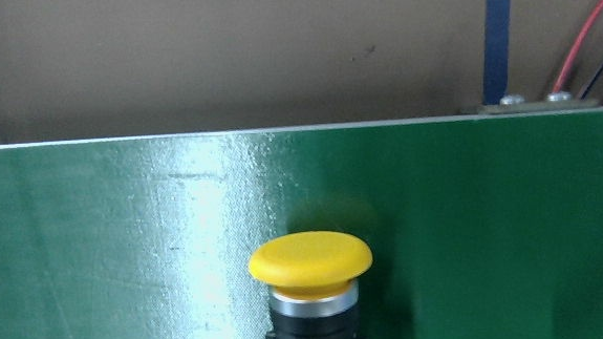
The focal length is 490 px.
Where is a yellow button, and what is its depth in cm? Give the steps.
Position in the image: (309, 266)
Opposite edges: (249, 265), (370, 265)
Apparent size = 370 - 249 = 121 px
Actual size ~ 3.9 cm
Distance = focal length * actual size / apparent size = 490 * 3.9 / 121 = 15.8 cm
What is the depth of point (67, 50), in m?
0.25
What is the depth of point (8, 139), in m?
0.26
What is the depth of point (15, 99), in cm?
25.9
